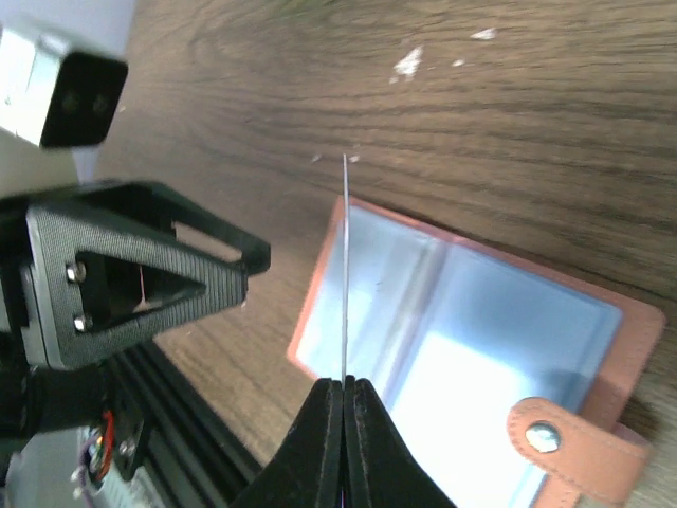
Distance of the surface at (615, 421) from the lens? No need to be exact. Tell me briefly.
The camera is 14 centimeters from the surface at (615, 421).

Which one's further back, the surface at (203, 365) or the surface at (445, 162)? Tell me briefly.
The surface at (203, 365) sits farther back.

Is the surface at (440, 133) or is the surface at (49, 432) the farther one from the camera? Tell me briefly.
The surface at (49, 432), it's more distant.

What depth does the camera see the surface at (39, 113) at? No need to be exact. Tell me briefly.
16 centimeters or so.

